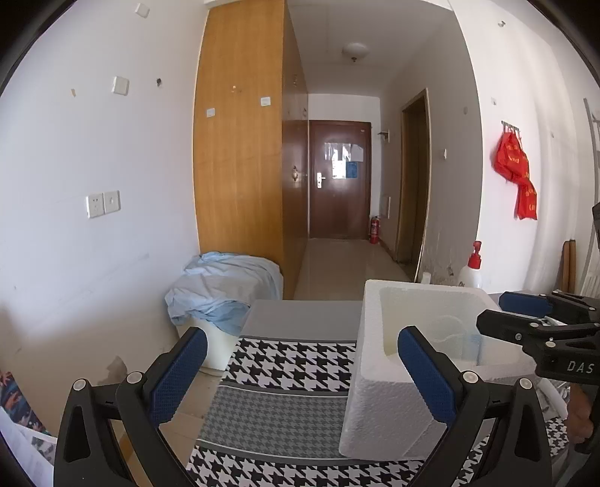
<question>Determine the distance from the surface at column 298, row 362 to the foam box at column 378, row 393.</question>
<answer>24.8 centimeters</answer>
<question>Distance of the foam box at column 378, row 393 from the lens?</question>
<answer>14.0 centimeters</answer>
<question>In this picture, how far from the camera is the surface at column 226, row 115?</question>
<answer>115.5 centimeters</answer>
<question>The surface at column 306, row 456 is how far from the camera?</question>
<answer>20.1 centimeters</answer>
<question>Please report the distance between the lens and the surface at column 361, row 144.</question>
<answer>334.4 centimeters</answer>
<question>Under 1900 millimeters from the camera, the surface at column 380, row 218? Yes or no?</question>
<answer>No</answer>
